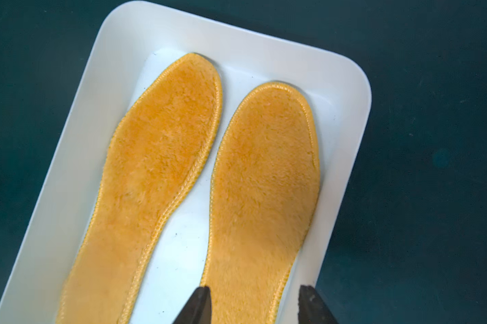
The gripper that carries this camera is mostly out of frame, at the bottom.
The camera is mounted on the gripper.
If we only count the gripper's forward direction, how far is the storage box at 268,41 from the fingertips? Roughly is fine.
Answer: 11 cm
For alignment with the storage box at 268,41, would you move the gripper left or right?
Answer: Right
